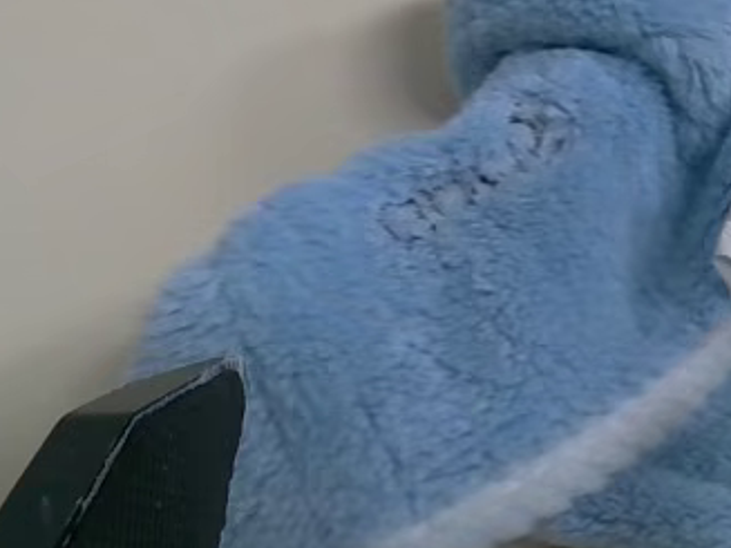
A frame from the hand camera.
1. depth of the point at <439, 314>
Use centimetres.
12.1 cm, roughly.
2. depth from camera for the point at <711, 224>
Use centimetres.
I'd estimate 13.3 cm.
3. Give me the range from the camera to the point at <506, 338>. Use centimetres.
11.9 cm, roughly.
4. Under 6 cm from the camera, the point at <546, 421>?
nope
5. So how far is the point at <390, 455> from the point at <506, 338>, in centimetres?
Just about 2.3 cm.
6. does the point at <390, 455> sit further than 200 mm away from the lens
nope
